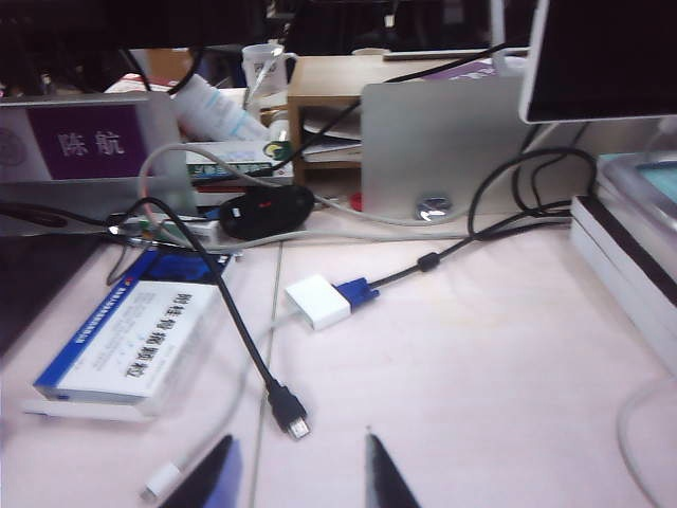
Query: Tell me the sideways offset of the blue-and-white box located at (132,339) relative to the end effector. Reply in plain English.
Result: The lateral move that lines the hand up with the blue-and-white box located at (132,339) is 0.172 metres left.
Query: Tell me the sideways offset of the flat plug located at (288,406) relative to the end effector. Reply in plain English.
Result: The lateral move that lines the hand up with the flat plug located at (288,406) is 0.036 metres left.
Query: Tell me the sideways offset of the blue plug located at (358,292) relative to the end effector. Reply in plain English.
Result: The lateral move that lines the hand up with the blue plug located at (358,292) is 0.016 metres right.
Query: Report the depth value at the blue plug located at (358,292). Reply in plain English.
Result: The camera is separated from the blue plug located at (358,292) by 0.459 metres.
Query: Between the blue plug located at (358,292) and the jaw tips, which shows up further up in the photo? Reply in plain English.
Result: In the photo, the blue plug located at (358,292) appears further up.
